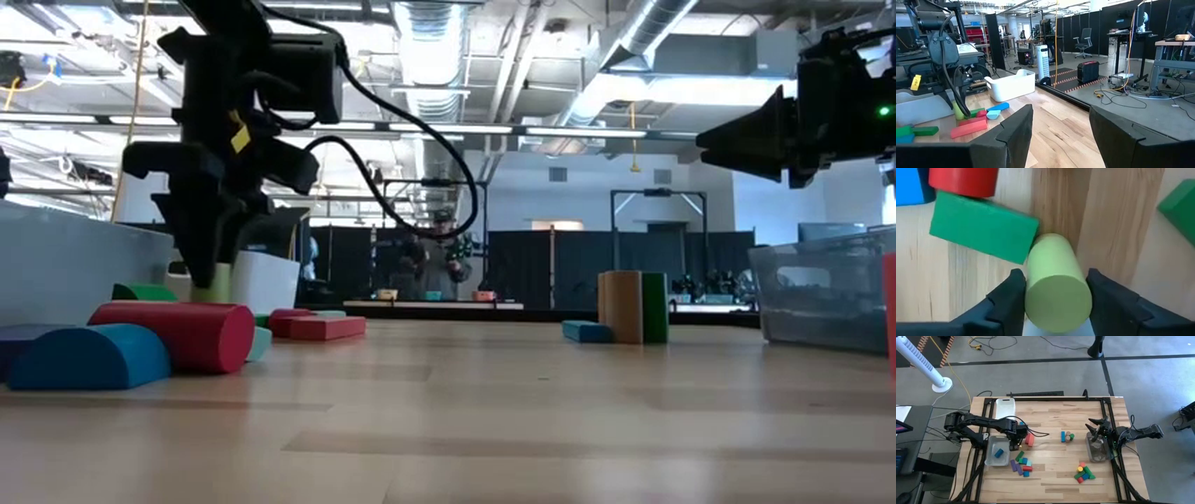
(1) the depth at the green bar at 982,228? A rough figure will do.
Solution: 12 centimeters
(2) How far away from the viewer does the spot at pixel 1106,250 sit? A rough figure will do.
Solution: 15 centimeters
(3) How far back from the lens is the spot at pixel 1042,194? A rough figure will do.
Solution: 13 centimeters
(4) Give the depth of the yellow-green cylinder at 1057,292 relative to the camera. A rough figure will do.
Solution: 9 centimeters
